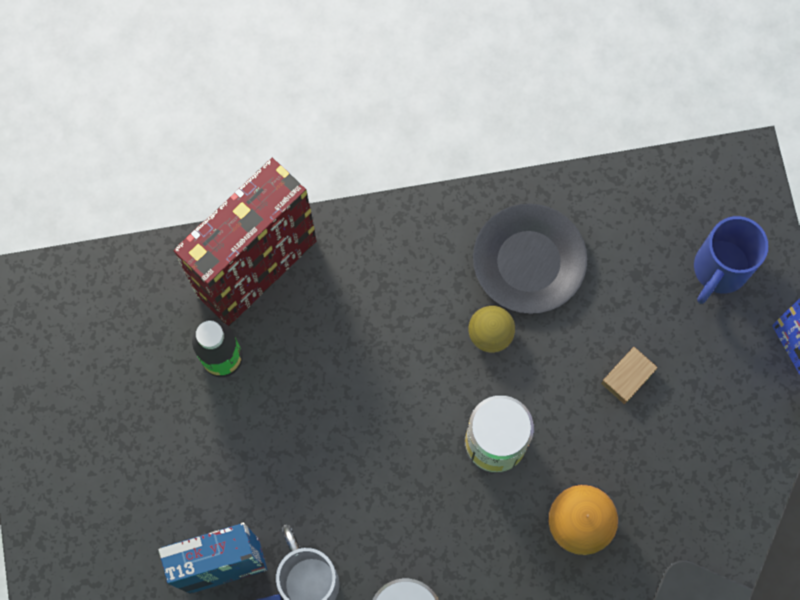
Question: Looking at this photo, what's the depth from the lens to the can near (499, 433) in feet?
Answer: 6 feet

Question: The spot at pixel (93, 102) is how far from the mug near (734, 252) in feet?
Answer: 4 feet

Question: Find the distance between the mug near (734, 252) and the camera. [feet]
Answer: 6 feet

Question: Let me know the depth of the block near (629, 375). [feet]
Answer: 6 feet

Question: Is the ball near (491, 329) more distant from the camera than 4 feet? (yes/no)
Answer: yes

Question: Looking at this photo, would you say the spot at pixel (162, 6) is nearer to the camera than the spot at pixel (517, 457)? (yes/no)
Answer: no

